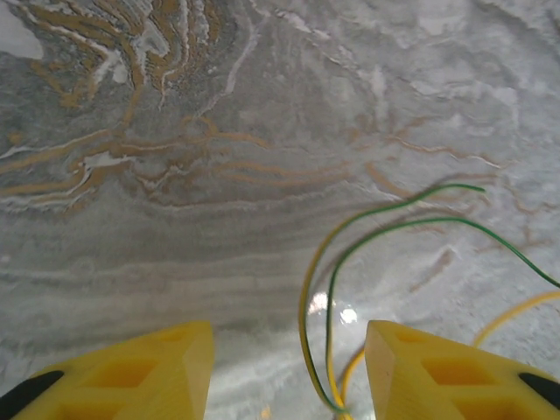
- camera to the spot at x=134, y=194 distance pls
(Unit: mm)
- 89 millimetres.
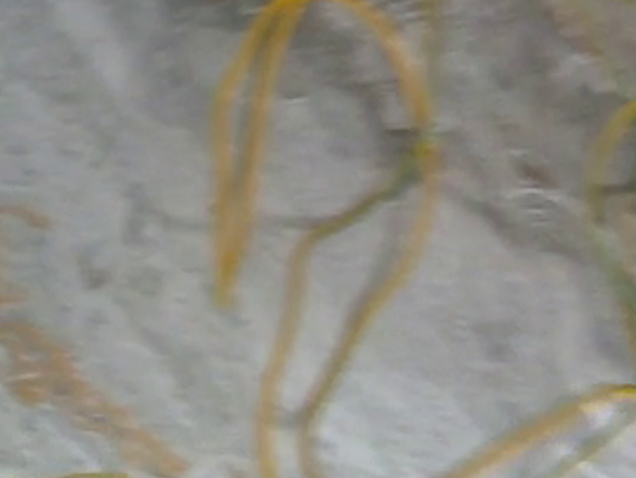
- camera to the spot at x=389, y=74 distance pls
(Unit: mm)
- 188 millimetres.
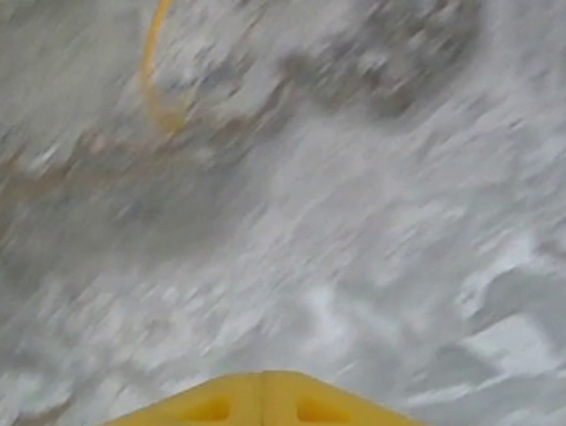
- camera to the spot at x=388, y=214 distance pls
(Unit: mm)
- 253 millimetres.
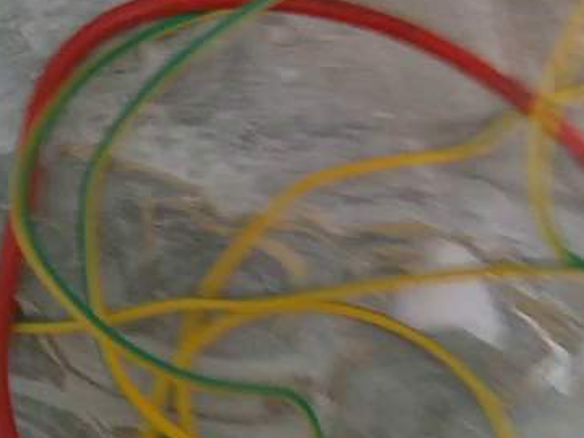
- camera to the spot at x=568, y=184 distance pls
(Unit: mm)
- 121 millimetres.
